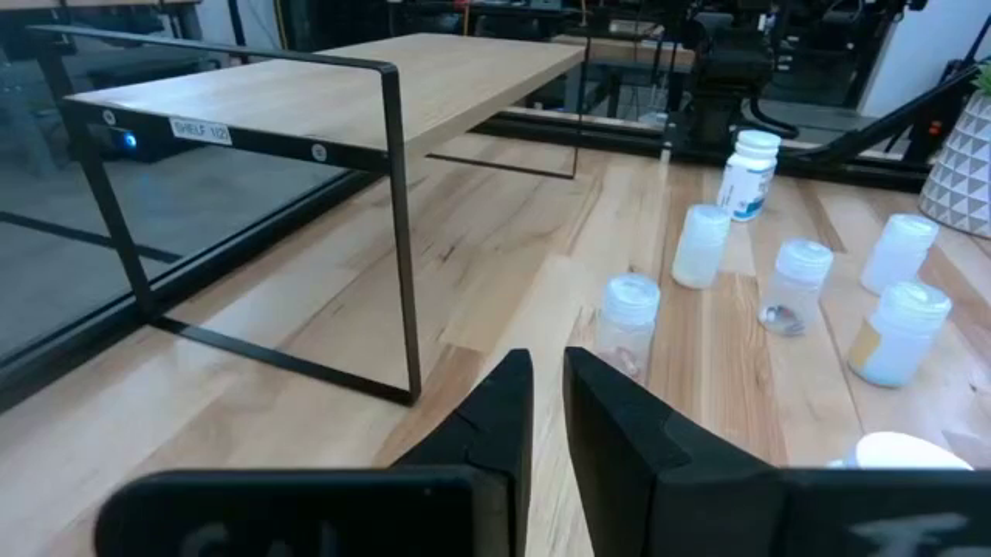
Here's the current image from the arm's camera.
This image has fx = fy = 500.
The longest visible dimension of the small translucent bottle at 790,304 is 6.8 centimetres.
